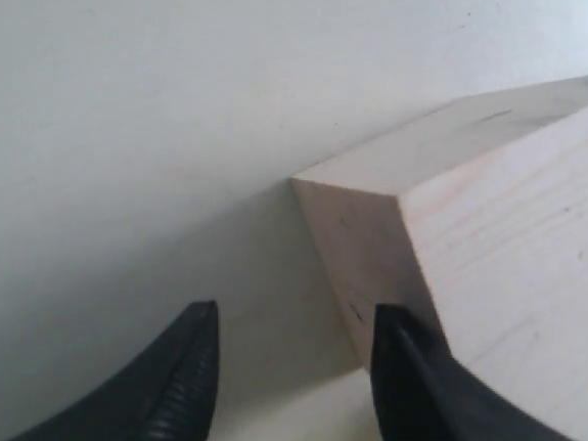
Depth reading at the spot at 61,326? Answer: ~15.7 centimetres.
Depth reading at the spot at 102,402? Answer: ~7.5 centimetres.
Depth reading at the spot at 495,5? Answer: ~18.4 centimetres.
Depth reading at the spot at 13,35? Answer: ~14.2 centimetres.
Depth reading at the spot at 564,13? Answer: ~19.3 centimetres.
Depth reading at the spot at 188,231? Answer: ~16.3 centimetres.
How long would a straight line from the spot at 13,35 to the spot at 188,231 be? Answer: ~7.5 centimetres.
